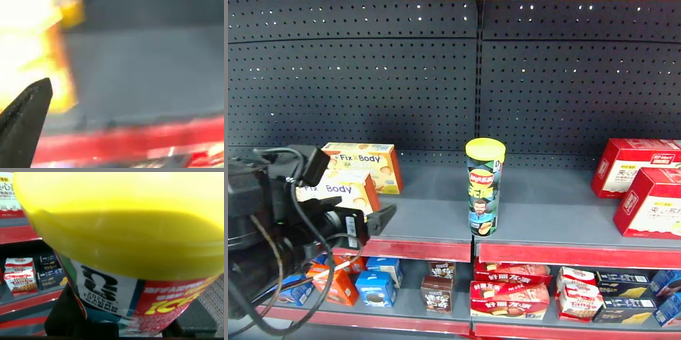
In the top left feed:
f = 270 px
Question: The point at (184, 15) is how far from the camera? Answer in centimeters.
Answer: roughly 36.3 centimeters

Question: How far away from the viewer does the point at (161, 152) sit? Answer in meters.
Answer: roughly 0.302 meters

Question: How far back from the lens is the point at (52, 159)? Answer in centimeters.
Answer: roughly 28.2 centimeters

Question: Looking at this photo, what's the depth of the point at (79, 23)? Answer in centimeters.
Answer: roughly 34.8 centimeters

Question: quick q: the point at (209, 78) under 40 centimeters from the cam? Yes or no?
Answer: yes

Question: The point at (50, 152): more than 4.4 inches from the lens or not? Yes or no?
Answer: yes

